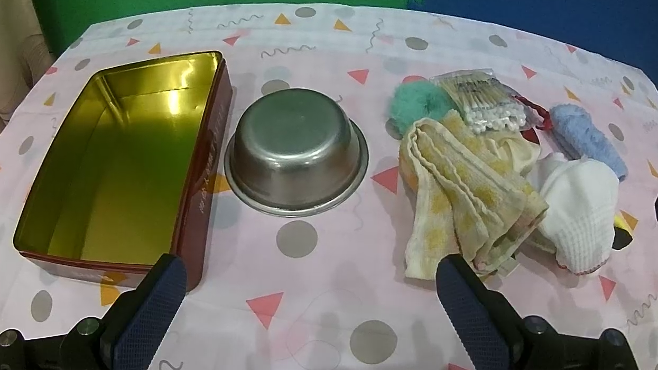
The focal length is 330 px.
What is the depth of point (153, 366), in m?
0.183
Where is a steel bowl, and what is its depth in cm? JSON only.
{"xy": [297, 156], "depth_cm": 24.5}
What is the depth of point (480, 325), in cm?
7.5
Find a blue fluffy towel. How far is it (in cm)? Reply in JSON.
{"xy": [578, 137], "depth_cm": 25.8}
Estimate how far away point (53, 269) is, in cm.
20.8
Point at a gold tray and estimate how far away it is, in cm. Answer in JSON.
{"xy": [121, 192], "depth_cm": 27.6}
